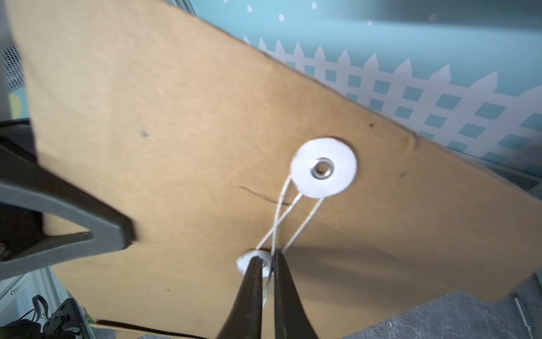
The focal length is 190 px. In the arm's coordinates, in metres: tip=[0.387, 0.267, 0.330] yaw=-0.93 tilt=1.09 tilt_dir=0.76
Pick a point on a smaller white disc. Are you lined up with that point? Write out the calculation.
Smaller white disc: at (264, 254)
Where the gripper would land if it went straight down: (270, 273)
Gap right in the picture ≈ -0.003 m
Gap up in the picture ≈ 0.008 m
Picture right, in the arm's axes = (cos(yaw), sin(yaw)) = (cos(-0.93), sin(-0.93)) = (0.598, -0.802)
Picture up, in the arm's axes = (-sin(yaw), cos(yaw)) = (0.802, 0.598)
Move = gap right × picture right + gap up × picture up = -0.003 × (0.598, -0.802) + 0.008 × (0.802, 0.598) = (0.005, 0.007) m
Goal = tip + move = (0.387, 0.267) + (0.005, 0.007) = (0.392, 0.274) m
Distance to move = √(0.005² + 0.007²) = 0.009 m
Lined up (within 0.02 m)? 0.009 < 0.02, so yes
